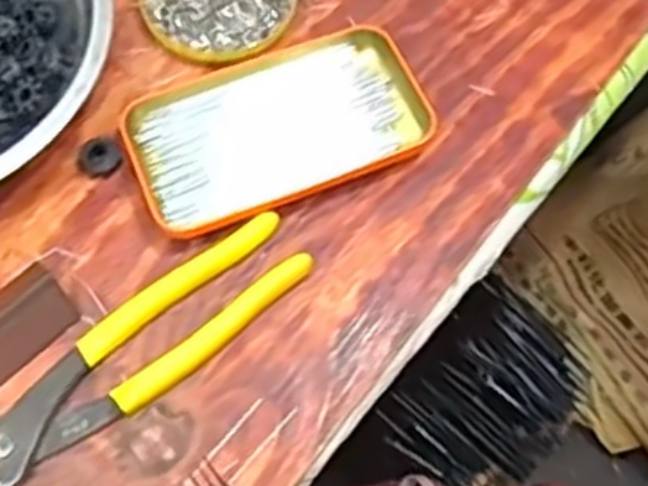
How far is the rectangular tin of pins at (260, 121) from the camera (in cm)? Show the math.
Endpoints: (138, 182), (417, 79)
Real size: about 14.6 cm
Size in the image = sqrt((417 - 138)^2 + (182 - 79)^2) = 297 px
Focal length: about 970 px
Distance = focal length * real size / size in the image = 970 * 14.6 / 297 = 47.7 cm
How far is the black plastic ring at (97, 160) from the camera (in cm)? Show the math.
Endpoints: (76, 157), (123, 157)
Real size: about 2.3 cm
Size in the image = 123 - 76 = 47 px
Distance = focal length * real size / size in the image = 970 * 2.3 / 47 = 47.5 cm
